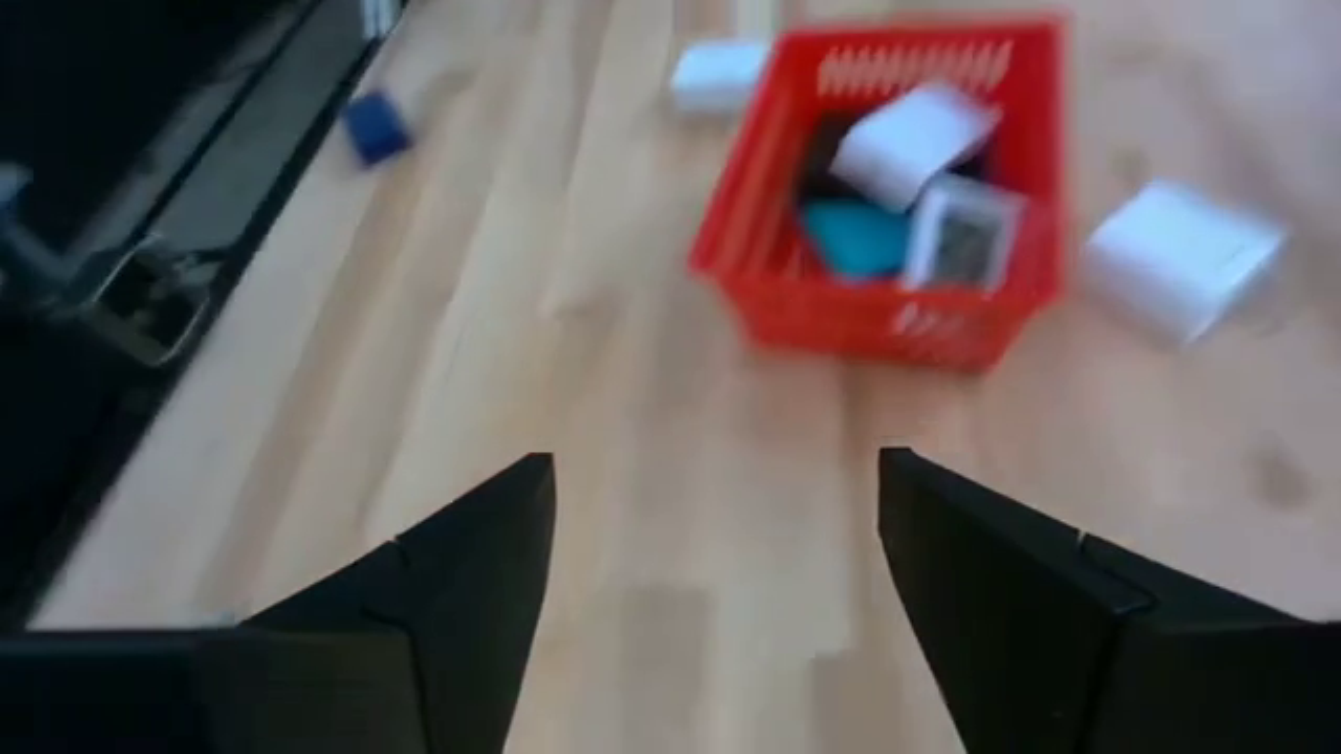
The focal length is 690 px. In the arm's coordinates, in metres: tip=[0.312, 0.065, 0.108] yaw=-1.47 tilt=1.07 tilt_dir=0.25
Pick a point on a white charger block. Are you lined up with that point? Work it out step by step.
White charger block: at (1180, 252)
Going straight down, the gripper lands at: (810, 684)
Gap right in the picture ≈ 0.142 m
Gap up in the picture ≈ 0.118 m
Picture right, in the arm's axes = (cos(yaw), sin(yaw)) = (cos(-1.47), sin(-1.47)) = (0.101, -0.995)
Picture up, in the arm's axes = (-sin(yaw), cos(yaw)) = (0.995, 0.101)
Move = gap right × picture right + gap up × picture up = 0.142 × (0.101, -0.995) + 0.118 × (0.995, 0.101) = (0.132, -0.129) m
Target = tip + move = (0.312, 0.065) + (0.132, -0.129) = (0.444, -0.064) m
Distance to move = √(0.132² + (-0.129)²) = 0.185 m
Lined up (within 0.02 m)? 0.185 ≥ 0.02, so no
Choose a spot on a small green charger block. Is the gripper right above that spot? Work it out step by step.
Small green charger block: at (860, 233)
Going straight down, the gripper lands at: (810, 684)
Gap right in the picture ≈ 0.043 m
Gap up in the picture ≈ 0.157 m
Picture right, in the arm's axes = (cos(yaw), sin(yaw)) = (cos(-1.47), sin(-1.47)) = (0.101, -0.995)
Picture up, in the arm's axes = (-sin(yaw), cos(yaw)) = (0.995, 0.101)
Move = gap right × picture right + gap up × picture up = 0.043 × (0.101, -0.995) + 0.157 × (0.995, 0.101) = (0.161, -0.027) m
Target = tip + move = (0.312, 0.065) + (0.161, -0.027) = (0.473, 0.038) m
Distance to move = √(0.161² + (-0.027)²) = 0.163 m
Lined up (within 0.02 m)? 0.163 ≥ 0.02, so no
